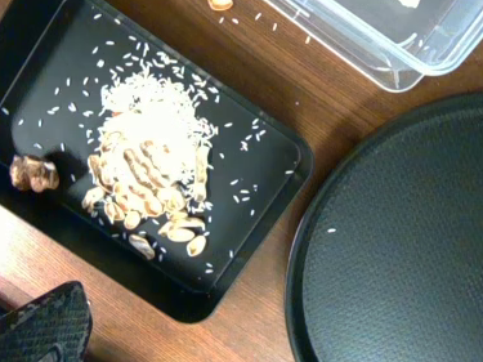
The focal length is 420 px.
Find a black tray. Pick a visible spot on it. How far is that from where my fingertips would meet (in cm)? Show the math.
Where the fingertips would meet: at (292, 302), depth ≈ 9.5 cm
Black tray: at (58, 22), depth ≈ 36.4 cm
Ahead = object depth - fingertip depth = 36.4 - 9.5 = 26.9 cm
Right of the fingertips ≈ -20.8 cm
Down from the fingertips ≈ -15.0 cm
Total distance = √(ahead² + right² + down²) = √(26.9² + (-20.8)² + (-15.0)²) = 37.2 cm
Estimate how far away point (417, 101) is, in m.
0.372
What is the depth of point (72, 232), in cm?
36.5
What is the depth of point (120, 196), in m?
0.375
